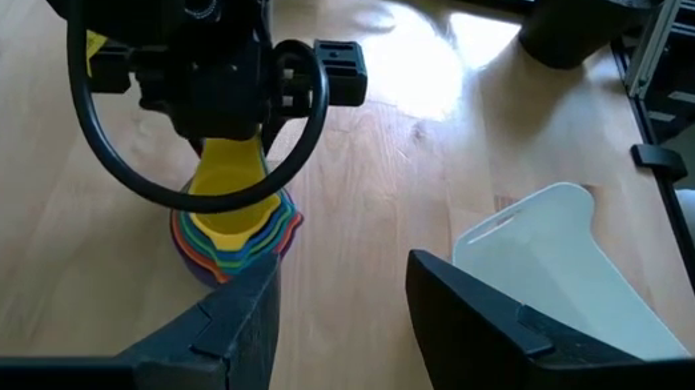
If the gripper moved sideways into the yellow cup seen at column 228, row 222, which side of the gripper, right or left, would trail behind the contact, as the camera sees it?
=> right
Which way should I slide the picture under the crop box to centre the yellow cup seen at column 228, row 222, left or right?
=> right
